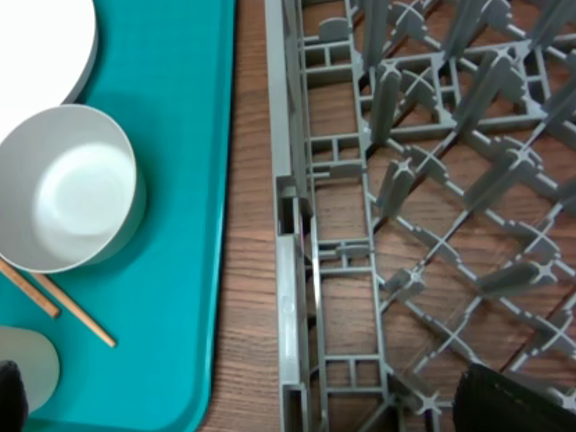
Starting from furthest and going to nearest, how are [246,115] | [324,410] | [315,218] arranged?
[246,115], [315,218], [324,410]

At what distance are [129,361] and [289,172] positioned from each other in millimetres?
185

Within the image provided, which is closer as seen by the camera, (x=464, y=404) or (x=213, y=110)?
(x=464, y=404)

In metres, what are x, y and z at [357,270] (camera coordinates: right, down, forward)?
(0.043, 0.034, 0.289)

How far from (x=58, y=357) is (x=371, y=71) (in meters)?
0.301

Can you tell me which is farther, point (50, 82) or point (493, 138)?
point (50, 82)

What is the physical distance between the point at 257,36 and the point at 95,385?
0.943ft

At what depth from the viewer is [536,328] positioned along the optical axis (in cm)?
27.9

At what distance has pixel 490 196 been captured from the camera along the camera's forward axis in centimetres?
26.3

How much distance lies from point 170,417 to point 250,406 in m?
0.055

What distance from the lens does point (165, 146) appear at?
1.111 ft

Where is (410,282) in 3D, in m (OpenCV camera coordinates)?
(0.054, 0.030, 0.209)

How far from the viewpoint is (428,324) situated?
273 millimetres

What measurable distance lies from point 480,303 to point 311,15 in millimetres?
239

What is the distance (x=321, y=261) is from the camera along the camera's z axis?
0.997 ft

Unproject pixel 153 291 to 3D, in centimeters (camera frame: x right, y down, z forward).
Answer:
(-9.6, 5.4, 31.3)

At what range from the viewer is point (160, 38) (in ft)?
1.191

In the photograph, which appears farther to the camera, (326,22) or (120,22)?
(120,22)

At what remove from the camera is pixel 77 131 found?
1.053 ft

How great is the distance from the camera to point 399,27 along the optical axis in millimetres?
315

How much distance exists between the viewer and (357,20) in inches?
13.47

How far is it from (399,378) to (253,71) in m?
0.238

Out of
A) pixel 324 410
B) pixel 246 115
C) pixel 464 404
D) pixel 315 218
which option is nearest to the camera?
pixel 464 404
